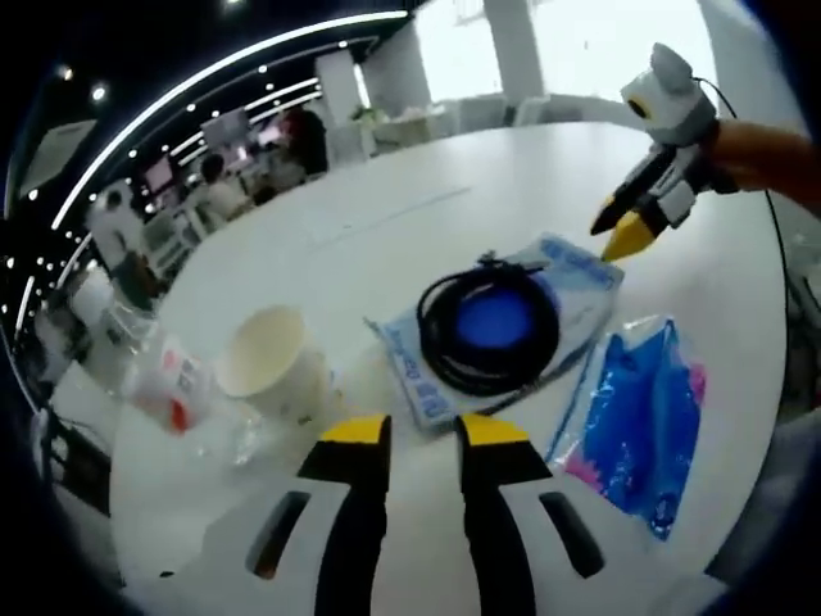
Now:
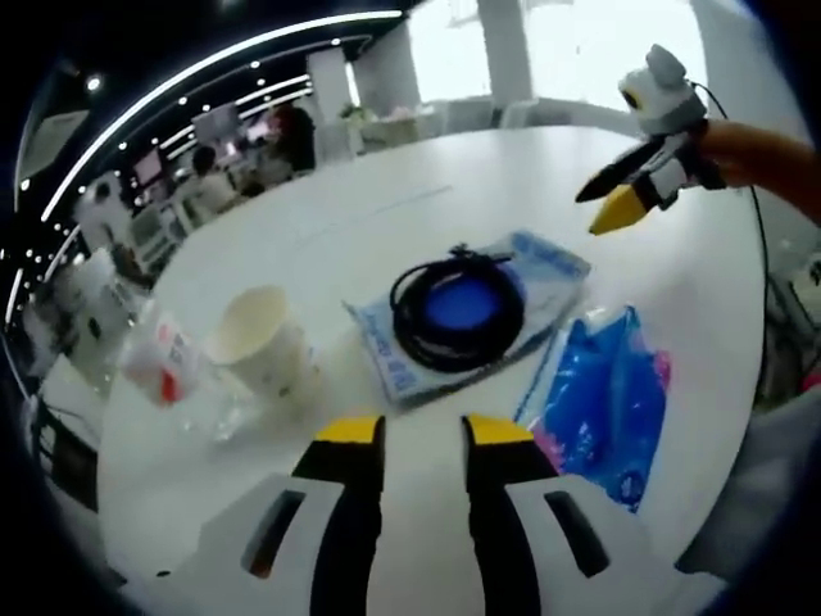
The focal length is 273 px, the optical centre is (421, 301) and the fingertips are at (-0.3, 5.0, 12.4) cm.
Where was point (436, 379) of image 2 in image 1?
[470, 403]
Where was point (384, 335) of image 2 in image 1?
[411, 355]
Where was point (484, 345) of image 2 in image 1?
[519, 365]
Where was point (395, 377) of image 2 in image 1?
[426, 403]
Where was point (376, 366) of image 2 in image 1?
[403, 389]
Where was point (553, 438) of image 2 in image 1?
[593, 464]
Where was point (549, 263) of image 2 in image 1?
[582, 271]
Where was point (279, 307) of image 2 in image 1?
[296, 331]
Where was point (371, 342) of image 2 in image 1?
[397, 362]
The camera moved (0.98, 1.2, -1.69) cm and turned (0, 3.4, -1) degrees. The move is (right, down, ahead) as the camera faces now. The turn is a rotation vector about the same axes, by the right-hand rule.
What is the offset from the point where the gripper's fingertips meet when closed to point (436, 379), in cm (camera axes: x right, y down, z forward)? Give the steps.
In image 1: (470, 403)
Lens distortion: too large to triangulate
Depth ≈ 18.3 cm
Right of the camera ≈ 1.1 cm
Down from the camera ≈ 5.4 cm
Offset = (right, down, depth) - fingertips = (1.1, 5.4, 18.3) - (-0.3, 5.0, 12.4) = (1.4, 0.4, 5.9) cm
Is that point where the fingertips would close? no
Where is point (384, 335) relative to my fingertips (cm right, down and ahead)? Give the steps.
In image 1: (411, 355)
Lens distortion: small
Without the rotation = (411, 355) rotated by (0, -3.4, 1) degrees = (394, 355)
Disparity in y = 355 - 335 = 20 px
Pixels from centre = 355 - 301 = 54 px
Depth = (focal length × move down - pixels from centre × move ahead) / disparity = (273 × 1.2 - 54 × (-1.69)) / 20 = (327.6 - (-91.26)) / 20 = 418.86 / 20 = 20.9 cm
Right of the camera = (x - centre x) × depth / focal length = (384 - 421) × 20.9 / 273 = -2.8 cm
Down from the camera = (y - centre y) × depth / focal length = (335 - 301) × 20.9 / 273 = 2.6 cm
Offset = (right, down, depth) - fingertips = (-2.8, 2.6, 20.9) - (-0.3, 5.0, 12.4) = (-2.5, -2.4, 8.5) cm
Is that point where the fingertips would close? no
